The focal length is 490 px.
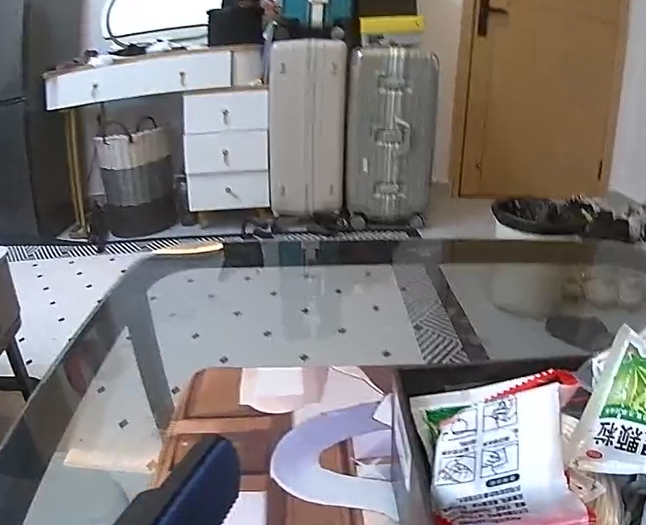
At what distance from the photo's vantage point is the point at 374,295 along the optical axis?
478 millimetres

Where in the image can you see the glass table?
(289, 308)

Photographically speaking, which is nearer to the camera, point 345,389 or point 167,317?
point 345,389

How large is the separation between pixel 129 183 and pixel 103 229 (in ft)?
0.846

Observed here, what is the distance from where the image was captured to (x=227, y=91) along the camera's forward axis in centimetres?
187.5

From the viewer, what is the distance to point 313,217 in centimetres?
209.1

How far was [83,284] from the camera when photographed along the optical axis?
1.619 m

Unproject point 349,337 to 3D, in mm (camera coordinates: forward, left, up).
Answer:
(399, -21, -62)

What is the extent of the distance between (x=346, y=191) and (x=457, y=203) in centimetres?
72.9

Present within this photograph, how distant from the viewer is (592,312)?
441 millimetres

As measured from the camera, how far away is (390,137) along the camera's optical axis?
1.976 metres

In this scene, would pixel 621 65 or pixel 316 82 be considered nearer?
pixel 316 82

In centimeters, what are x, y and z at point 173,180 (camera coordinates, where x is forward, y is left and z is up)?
(209.9, 67.9, 36.3)

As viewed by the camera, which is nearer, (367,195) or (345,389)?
(345,389)

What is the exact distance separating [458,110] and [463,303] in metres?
2.224

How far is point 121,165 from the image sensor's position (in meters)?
1.902

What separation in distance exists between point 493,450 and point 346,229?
198.2 cm

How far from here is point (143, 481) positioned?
247mm
